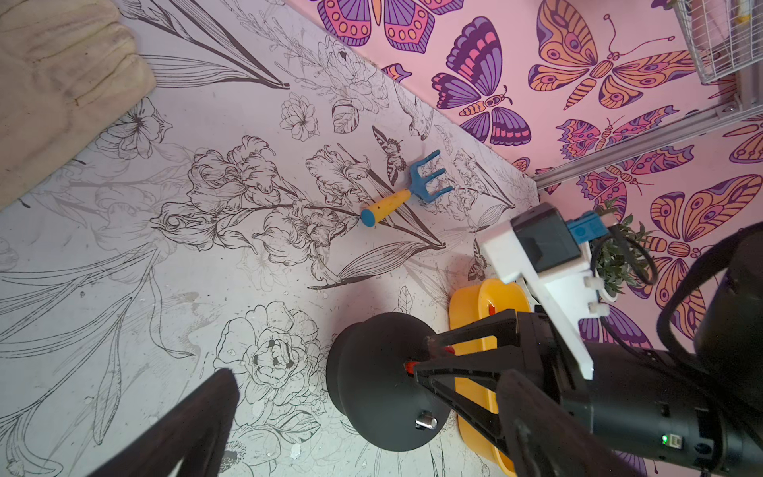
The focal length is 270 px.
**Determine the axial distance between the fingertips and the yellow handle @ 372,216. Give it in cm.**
27.2

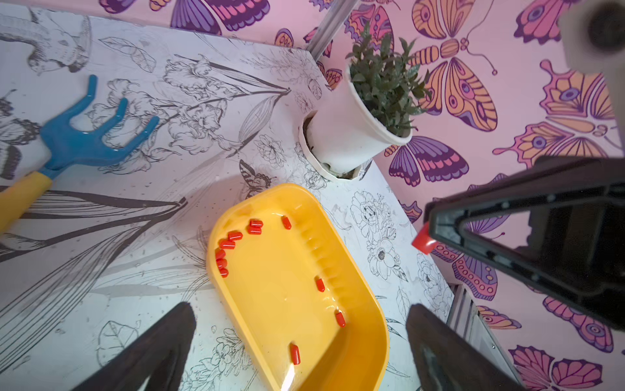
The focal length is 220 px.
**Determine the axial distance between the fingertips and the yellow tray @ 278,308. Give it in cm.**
12.8

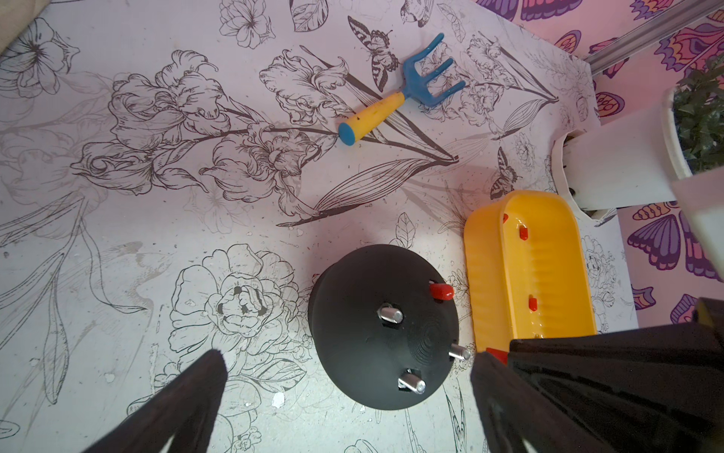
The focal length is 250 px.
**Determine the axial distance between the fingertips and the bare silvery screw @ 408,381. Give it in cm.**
3.5

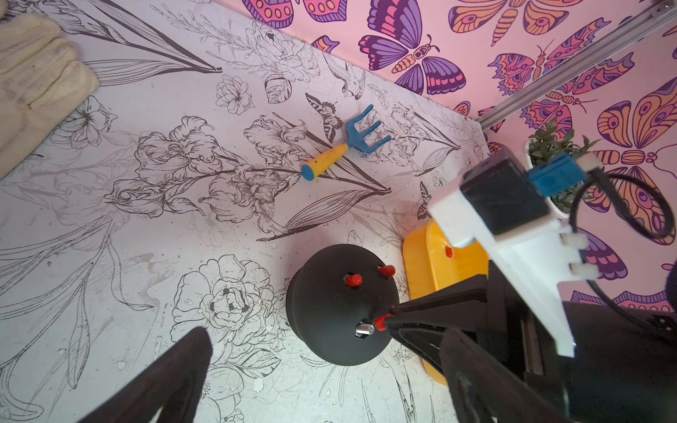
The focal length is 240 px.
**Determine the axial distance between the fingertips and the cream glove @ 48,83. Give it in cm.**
20.5

